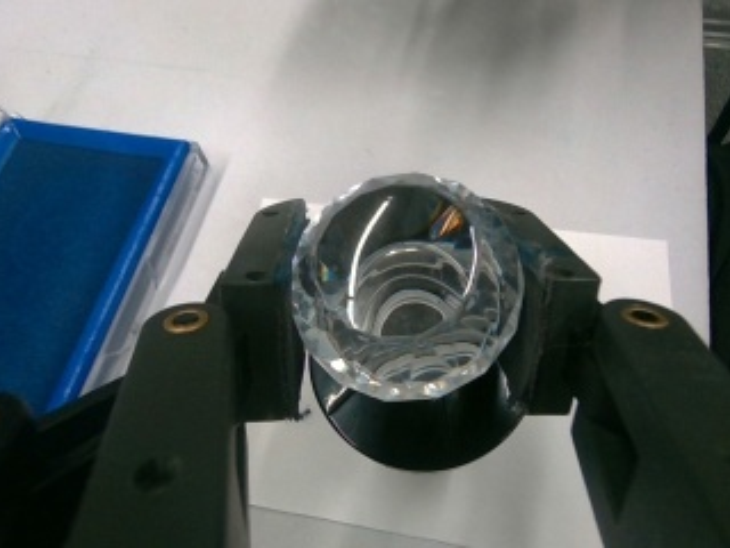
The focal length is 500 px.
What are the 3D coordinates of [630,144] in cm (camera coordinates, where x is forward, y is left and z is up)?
(18.8, -10.2, 4.9)

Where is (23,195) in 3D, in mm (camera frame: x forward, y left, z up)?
(187, 129, 30)

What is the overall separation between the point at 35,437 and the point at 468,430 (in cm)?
7.3

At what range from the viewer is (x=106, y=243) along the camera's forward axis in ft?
0.572

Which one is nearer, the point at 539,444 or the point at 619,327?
the point at 619,327

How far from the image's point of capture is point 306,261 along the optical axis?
0.305ft

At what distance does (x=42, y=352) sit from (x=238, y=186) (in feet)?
0.294

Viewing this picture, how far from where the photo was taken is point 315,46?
0.740 feet

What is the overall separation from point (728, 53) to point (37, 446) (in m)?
1.469

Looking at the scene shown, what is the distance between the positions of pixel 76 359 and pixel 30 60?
0.562ft

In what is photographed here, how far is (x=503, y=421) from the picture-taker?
0.324ft

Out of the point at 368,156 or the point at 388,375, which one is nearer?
the point at 388,375

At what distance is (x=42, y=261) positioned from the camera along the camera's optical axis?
0.174 m

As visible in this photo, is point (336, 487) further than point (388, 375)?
Yes

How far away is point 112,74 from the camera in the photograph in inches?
9.09

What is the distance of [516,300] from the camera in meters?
0.088

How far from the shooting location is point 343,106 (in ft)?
0.687

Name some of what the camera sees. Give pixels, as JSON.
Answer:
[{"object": "faceted glass lens", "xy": [407, 300]}]
